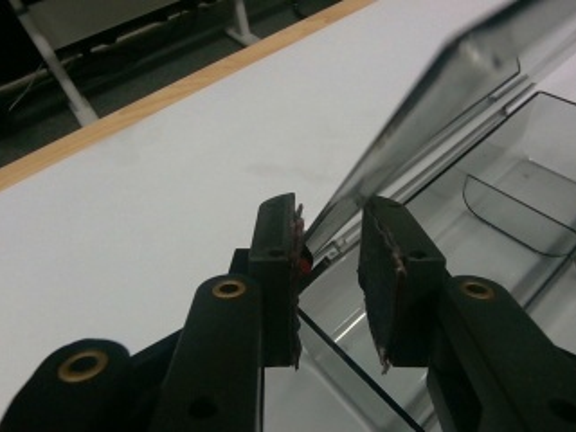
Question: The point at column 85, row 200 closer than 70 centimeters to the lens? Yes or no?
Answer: yes

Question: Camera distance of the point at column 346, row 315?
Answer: 19 centimeters

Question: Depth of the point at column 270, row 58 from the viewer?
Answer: 37 centimeters

